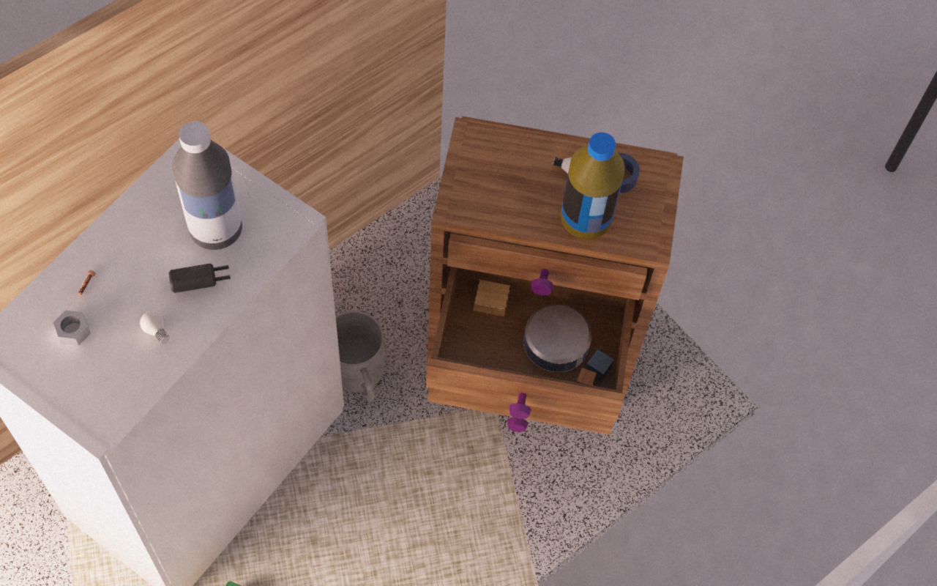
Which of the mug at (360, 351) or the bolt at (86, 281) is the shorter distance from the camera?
The bolt
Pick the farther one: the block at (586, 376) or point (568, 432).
Point (568, 432)
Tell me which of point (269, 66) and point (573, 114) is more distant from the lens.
Point (573, 114)
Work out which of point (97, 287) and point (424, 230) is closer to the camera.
Point (97, 287)
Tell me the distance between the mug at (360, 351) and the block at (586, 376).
1.4 ft
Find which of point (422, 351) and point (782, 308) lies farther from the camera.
Point (782, 308)
